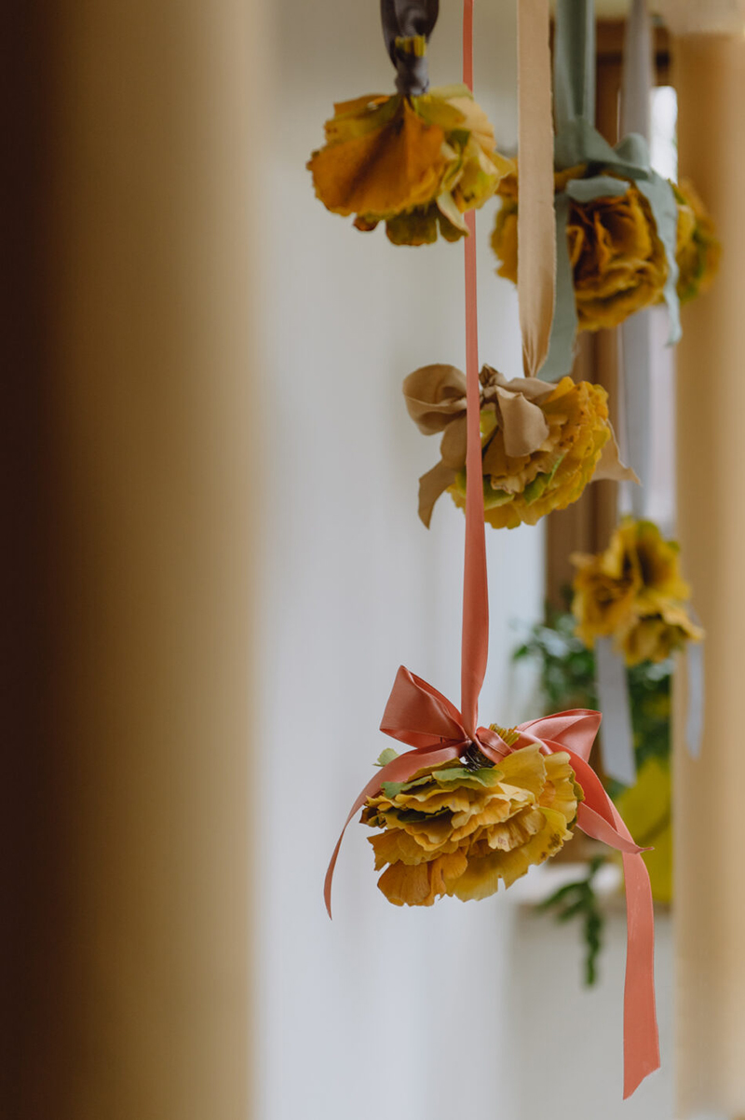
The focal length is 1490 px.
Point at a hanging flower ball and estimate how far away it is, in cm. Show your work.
Position in the image: (516, 442)
Edges: (413, 419), (634, 475)
Span in the image = sqrt((634 - 413)**2 + (475 - 419)**2) = 228 px
Actual span ~ 11.6 cm
Distance = focal length * actual span / span in the image = 1490 * 11.6 / 228 = 75.8 cm
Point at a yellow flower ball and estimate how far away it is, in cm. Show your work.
Position in the image: (471, 825)
Edges: (375, 863), (576, 785)
Span in the image = sqrt((576 - 375)**2 + (863 - 785)**2) = 216 px
Actual span ~ 9.5 cm
Distance = focal length * actual span / span in the image = 1490 * 9.5 / 216 = 65.5 cm
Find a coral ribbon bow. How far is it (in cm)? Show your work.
Position in the image: (595, 820)
Edges: (407, 669), (659, 1062)
Span in the image = sqrt((659 - 407)**2 + (1062 - 669)**2) = 467 px
Actual span ~ 22.5 cm
Distance = focal length * actual span / span in the image = 1490 * 22.5 / 467 = 71.8 cm
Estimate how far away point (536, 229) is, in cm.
72.4
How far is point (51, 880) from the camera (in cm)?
66.5
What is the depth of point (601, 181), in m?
0.89
